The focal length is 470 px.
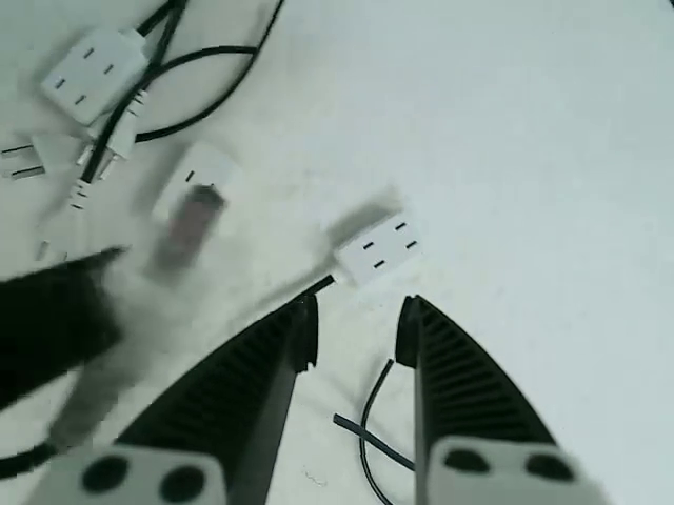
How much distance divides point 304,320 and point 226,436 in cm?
4.2

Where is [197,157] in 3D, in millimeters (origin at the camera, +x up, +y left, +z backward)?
(53, 82, -261)

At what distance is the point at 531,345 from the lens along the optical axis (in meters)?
0.30

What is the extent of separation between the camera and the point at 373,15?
0.28m

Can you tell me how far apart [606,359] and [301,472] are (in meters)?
0.21

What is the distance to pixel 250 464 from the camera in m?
0.08

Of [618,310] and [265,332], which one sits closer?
[265,332]

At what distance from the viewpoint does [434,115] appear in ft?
0.95

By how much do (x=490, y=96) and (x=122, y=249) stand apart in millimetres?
235

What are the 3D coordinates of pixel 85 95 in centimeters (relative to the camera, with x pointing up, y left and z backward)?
(8.1, 13.4, -24.3)

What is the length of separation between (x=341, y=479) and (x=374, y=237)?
0.14m

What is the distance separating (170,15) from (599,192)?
0.28 m

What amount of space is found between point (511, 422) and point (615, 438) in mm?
284

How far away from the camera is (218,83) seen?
265 mm

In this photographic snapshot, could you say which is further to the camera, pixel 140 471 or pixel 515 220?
pixel 515 220

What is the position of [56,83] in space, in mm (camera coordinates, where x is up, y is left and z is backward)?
(86, 148, -242)

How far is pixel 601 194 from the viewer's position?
1.017 ft

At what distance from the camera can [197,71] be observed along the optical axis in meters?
0.26

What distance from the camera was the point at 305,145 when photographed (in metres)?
0.28

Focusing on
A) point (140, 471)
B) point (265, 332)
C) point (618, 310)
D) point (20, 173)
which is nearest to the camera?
point (140, 471)

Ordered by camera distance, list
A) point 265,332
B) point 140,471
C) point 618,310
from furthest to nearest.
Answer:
point 618,310 > point 265,332 > point 140,471

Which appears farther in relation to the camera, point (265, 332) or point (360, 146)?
point (360, 146)

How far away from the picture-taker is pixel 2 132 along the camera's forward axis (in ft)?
0.81
